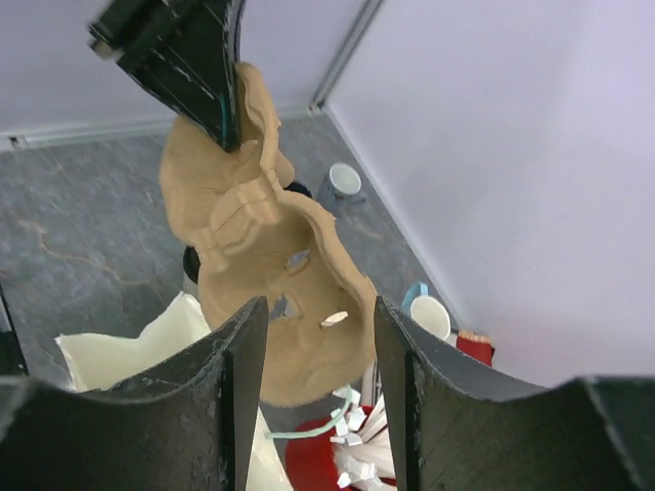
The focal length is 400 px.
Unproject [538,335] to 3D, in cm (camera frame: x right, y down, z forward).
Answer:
(40.4, 16.8, 75.3)

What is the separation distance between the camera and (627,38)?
54.5 centimetres

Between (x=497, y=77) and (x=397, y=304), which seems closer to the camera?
(x=497, y=77)

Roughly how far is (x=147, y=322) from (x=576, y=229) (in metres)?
0.694

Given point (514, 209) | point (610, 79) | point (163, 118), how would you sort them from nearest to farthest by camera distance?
point (610, 79) → point (514, 209) → point (163, 118)

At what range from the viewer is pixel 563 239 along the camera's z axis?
0.675m

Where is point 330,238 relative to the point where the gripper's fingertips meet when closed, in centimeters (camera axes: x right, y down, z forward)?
(0.4, -2.5, 5.2)

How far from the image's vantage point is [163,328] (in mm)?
345

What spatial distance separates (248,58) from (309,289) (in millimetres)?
706

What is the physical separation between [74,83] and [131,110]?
116 millimetres

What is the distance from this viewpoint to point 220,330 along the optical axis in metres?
0.107

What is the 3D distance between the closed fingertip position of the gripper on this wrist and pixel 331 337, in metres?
0.081

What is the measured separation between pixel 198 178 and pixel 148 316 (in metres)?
0.379

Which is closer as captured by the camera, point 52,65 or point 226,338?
point 226,338

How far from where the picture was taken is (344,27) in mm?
856

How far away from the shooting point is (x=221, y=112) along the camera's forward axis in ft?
0.865

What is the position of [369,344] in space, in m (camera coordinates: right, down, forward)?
(0.022, 0.048, 0.196)

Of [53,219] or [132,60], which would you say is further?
[53,219]

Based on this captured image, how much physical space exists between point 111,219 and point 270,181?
1.704 ft

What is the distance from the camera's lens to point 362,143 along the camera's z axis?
0.962 metres

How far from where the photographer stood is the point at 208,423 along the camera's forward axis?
0.070 metres

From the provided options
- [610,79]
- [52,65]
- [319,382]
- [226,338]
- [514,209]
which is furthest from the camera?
[514,209]

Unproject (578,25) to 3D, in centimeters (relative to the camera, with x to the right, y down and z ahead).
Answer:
(37.1, -32.5, 58.1)

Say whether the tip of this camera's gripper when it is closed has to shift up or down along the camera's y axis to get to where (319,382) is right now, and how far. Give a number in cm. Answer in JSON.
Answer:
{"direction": "down", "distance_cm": 5.1}

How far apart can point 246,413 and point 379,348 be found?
46 mm

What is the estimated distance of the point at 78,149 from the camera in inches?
26.13

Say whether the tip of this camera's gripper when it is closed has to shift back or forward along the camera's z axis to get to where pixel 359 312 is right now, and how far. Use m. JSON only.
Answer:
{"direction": "forward", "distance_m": 0.060}
